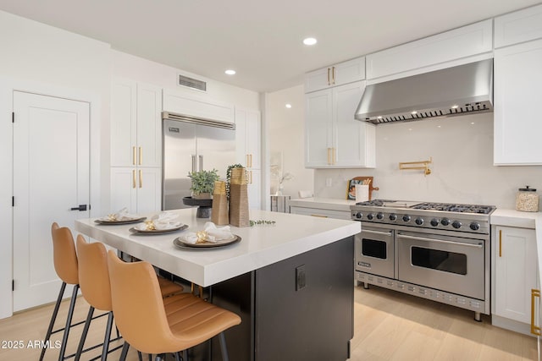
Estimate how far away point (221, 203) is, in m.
1.87
